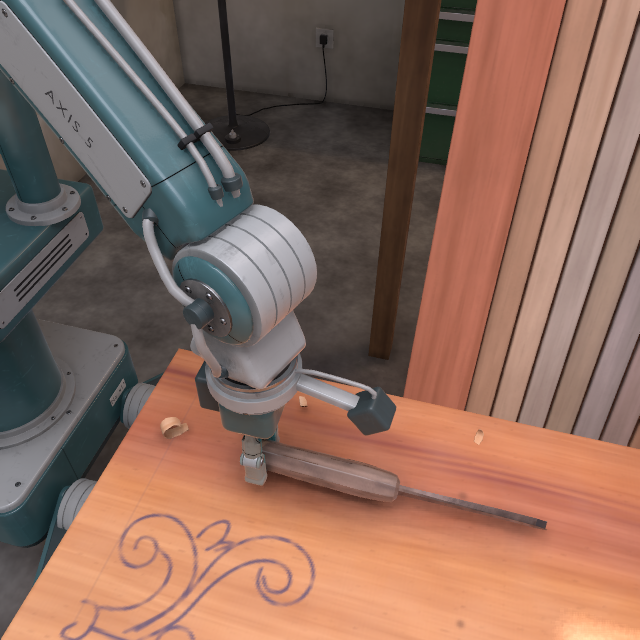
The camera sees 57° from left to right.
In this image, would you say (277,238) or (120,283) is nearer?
(277,238)

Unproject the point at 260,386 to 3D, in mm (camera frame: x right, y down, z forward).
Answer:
(-39, 43, 387)

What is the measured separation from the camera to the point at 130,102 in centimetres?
32.1

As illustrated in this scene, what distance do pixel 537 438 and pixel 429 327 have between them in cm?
40.8

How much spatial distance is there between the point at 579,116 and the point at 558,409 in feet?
1.50

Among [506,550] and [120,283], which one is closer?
[506,550]

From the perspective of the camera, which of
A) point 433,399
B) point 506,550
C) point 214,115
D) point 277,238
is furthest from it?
point 214,115

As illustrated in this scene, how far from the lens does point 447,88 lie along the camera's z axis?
7.509ft

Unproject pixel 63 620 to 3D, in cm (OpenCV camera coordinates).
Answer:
(-19.0, 22.2, 43.7)

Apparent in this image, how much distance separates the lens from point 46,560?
0.94 meters

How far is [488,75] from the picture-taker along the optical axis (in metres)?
0.78

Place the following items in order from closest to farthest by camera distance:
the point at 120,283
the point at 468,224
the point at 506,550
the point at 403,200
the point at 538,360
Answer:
1. the point at 506,550
2. the point at 468,224
3. the point at 538,360
4. the point at 403,200
5. the point at 120,283

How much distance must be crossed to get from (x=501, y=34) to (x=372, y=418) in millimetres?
585

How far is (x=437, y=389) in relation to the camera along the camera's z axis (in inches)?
39.30

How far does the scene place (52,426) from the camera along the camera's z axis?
97.1cm

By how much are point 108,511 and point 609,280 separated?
2.392 ft

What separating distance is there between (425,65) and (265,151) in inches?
60.34

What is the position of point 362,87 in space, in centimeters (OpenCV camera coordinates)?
(20.5, -111.9, 284.8)

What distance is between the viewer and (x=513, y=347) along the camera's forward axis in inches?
36.92

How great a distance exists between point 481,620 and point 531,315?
0.56m

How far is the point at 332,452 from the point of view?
1.786 feet

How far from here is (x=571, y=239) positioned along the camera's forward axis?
33.44 inches
